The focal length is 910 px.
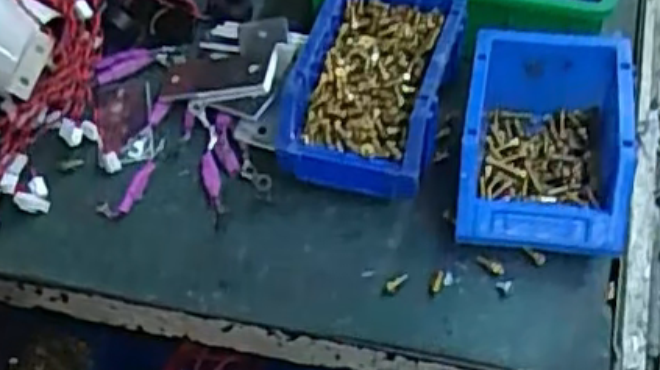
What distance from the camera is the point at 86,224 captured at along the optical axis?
65.1cm

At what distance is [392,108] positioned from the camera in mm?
655

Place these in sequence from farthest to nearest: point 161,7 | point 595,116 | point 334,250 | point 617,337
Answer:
point 161,7 > point 595,116 > point 334,250 > point 617,337

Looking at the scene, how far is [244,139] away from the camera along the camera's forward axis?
0.697 meters

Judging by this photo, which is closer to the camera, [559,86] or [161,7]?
[559,86]

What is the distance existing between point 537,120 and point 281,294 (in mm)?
248

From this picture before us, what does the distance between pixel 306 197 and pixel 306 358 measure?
0.401 feet

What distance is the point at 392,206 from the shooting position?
0.651 metres

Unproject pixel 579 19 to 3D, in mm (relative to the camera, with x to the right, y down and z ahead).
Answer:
(185, -123, 677)

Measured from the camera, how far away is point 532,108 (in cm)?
70.0

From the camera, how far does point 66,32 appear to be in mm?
695

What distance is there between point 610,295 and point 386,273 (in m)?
0.147

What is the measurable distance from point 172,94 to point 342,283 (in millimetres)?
227

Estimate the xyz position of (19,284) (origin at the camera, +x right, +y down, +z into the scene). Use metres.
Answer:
(-0.210, 0.068, 0.622)

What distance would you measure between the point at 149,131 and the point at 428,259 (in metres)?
0.245

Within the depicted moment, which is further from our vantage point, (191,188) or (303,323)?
(191,188)

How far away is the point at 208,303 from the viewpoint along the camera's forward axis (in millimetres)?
589

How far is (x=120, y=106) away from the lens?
0.767m

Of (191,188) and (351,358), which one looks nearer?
(351,358)

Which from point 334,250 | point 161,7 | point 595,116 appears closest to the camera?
point 334,250

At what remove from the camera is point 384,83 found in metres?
0.676

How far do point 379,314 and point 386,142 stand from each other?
0.121 m

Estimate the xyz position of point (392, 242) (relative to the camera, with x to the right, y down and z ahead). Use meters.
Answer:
(0.043, 0.040, 0.630)
